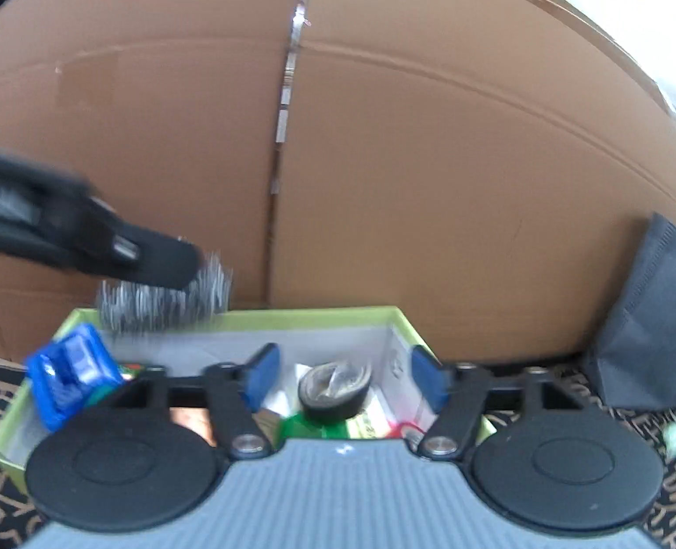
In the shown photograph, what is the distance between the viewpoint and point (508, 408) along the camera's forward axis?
0.07 m

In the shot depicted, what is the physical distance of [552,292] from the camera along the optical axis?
1.063 feet

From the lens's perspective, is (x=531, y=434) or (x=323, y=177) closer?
(x=531, y=434)

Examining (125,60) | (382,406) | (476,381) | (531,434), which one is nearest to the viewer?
(531,434)

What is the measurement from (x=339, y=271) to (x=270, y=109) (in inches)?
5.45

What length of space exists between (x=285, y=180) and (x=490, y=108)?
0.603 feet

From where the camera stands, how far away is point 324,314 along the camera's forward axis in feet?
0.85

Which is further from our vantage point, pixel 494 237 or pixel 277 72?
pixel 494 237

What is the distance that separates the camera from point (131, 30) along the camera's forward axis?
159 mm

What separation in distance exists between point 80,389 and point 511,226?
0.36 meters

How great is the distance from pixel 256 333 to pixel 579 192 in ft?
1.18

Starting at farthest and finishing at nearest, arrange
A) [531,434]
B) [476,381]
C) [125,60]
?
[125,60]
[476,381]
[531,434]

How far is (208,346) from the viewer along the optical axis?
9.12 inches

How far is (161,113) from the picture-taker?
196mm

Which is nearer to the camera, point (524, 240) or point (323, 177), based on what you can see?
point (323, 177)

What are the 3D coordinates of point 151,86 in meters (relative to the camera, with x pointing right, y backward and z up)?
(-0.140, -0.185, 0.140)

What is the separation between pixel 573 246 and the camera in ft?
1.00

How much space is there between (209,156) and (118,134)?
8.1 cm

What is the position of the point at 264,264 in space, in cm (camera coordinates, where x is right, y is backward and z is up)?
(-5.8, -25.7, 0.8)

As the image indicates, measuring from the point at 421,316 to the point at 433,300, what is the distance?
0.02 metres

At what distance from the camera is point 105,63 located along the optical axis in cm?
16.5

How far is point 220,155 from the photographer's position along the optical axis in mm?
219

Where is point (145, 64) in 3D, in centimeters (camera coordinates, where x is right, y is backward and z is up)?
(-14.6, -17.5, 15.8)
